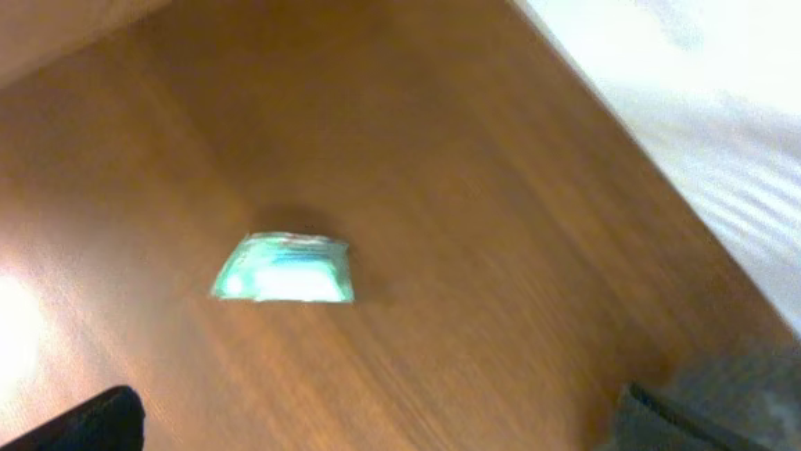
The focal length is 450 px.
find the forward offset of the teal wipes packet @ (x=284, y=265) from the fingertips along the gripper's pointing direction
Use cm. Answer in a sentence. The fingertips would come level with the teal wipes packet @ (x=284, y=265) after a forward move of 29.6 cm.
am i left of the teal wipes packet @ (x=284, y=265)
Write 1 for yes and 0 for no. 0
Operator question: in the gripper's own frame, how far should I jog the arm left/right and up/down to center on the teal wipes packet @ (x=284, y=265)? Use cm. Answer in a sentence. It's 10.1 cm left and 12.3 cm down in the gripper's frame.
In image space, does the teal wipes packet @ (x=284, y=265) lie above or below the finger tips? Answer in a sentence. The teal wipes packet @ (x=284, y=265) appears above the finger tips in the photo.
